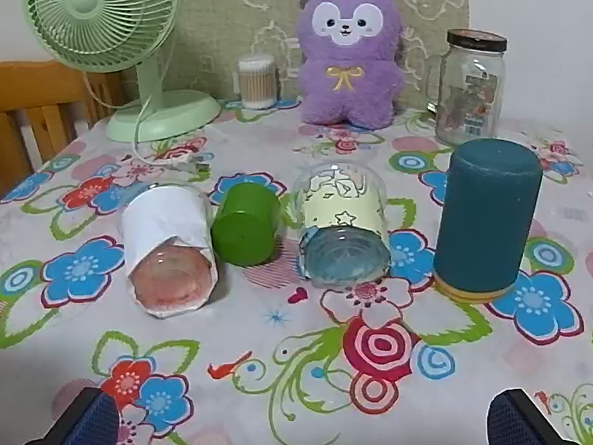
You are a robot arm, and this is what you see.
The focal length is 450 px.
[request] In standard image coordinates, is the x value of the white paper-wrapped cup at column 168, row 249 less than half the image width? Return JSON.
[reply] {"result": "yes"}
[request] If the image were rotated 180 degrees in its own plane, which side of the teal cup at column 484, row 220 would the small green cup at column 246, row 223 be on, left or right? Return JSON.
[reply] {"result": "right"}
